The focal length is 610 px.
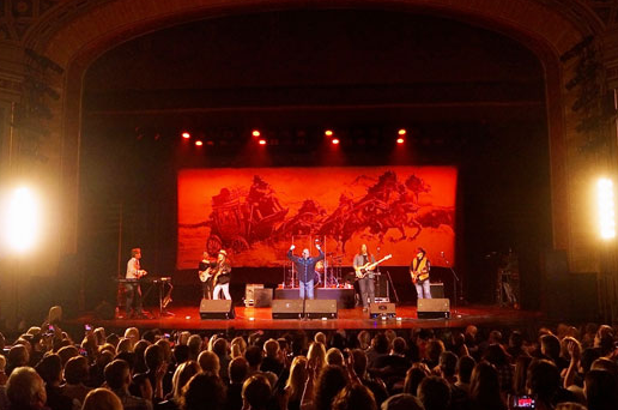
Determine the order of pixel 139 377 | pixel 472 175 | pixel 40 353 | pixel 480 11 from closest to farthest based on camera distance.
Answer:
pixel 139 377 → pixel 40 353 → pixel 480 11 → pixel 472 175

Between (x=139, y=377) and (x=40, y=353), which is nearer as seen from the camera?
(x=139, y=377)

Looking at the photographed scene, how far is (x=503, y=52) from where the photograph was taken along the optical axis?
15439 millimetres

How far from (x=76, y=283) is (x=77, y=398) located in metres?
10.1

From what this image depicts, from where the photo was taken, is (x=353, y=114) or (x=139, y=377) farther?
(x=353, y=114)

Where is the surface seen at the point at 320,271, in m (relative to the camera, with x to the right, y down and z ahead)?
(0.35, 2.04, 18.68)

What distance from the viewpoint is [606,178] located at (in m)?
12.9

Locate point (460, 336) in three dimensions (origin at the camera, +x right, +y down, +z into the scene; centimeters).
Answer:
(178, 154, 718)

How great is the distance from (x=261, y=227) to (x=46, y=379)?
1431 cm

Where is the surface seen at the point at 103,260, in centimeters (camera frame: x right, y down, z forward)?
(-599, 162, 1771)

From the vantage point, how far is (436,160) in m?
18.6

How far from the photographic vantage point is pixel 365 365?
16.8 ft

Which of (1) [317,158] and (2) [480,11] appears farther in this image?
(1) [317,158]

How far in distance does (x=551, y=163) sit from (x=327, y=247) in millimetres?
6994

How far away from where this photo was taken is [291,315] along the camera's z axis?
43.7 ft

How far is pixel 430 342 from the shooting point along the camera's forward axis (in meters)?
5.92

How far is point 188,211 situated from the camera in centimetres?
1890

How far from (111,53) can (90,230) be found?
487 cm

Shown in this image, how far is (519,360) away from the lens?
4.43m

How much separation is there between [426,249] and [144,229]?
8620mm

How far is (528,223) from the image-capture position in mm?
17824

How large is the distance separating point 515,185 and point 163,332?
37.1 ft

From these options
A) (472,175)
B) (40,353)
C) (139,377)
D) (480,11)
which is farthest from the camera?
(472,175)
